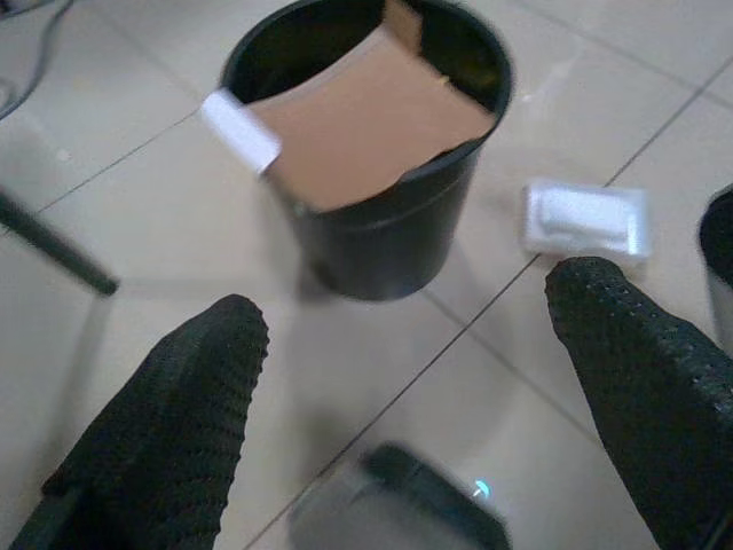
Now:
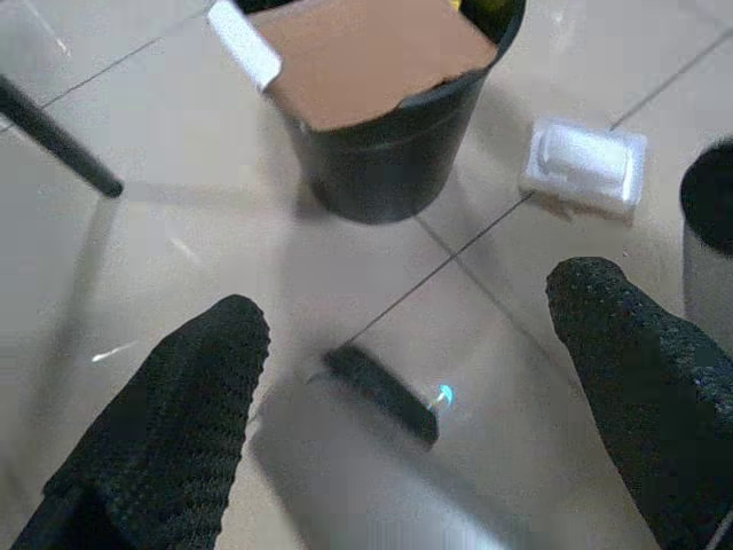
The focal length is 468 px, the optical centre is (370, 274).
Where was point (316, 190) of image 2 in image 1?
[318, 273]
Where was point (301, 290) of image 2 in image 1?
[309, 377]
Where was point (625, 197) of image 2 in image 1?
[632, 252]
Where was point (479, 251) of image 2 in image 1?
[491, 320]
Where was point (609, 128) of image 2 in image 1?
[604, 186]
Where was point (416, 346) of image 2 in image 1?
[437, 429]
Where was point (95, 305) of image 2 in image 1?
[89, 412]
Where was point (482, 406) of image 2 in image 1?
[518, 491]
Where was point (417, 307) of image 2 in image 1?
[433, 386]
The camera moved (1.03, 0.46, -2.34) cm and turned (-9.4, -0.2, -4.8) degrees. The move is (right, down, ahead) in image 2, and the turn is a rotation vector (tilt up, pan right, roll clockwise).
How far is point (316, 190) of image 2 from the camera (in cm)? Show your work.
In image 1: (318, 273)
Lens distortion: small
Corrected for the turn = (318, 273) rotated by (9.4, 0.2, 4.8) degrees = (322, 191)
Disparity in x = 322 − 316 = 6 px, too small to triangulate
Depth ≈ 59.7 cm
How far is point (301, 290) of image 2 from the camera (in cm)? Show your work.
In image 1: (309, 377)
Lens distortion: small
Corrected for the turn = (309, 377) rotated by (9.4, 0.2, 4.8) degrees = (307, 293)
Disparity in x = 307 − 301 = 6 px, too small to triangulate
Depth ≈ 58.6 cm
